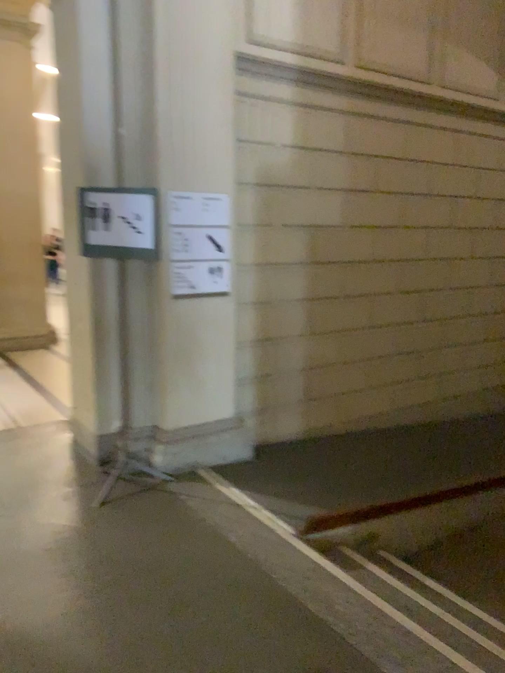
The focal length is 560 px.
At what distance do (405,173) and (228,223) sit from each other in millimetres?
1873

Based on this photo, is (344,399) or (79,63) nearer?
(79,63)

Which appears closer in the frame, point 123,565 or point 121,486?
point 123,565

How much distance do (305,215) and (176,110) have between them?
131 centimetres

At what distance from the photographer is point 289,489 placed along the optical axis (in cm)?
353

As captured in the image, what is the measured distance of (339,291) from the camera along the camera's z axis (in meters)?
4.63

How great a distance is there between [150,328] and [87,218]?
0.78 meters

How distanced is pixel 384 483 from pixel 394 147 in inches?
109

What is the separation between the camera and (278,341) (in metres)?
4.35

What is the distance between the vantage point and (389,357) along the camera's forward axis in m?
4.95

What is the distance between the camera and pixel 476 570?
3318mm

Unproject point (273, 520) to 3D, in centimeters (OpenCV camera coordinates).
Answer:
(11, 102, 309)

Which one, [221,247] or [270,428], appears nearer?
[221,247]

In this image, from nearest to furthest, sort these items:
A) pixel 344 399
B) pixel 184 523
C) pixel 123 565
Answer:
pixel 123 565
pixel 184 523
pixel 344 399

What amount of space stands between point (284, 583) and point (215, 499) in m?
0.89

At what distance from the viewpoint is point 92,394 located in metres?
3.92

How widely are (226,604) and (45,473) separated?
181 centimetres

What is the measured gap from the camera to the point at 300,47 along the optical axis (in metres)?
4.06

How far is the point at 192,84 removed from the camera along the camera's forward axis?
3.47 metres

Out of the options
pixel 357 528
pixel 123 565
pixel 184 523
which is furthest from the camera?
pixel 357 528

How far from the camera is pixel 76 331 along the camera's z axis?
13.0ft

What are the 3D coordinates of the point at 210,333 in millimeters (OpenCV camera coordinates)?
(-294, -4, 3830)

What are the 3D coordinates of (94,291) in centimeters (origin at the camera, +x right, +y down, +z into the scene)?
(-106, -29, 376)
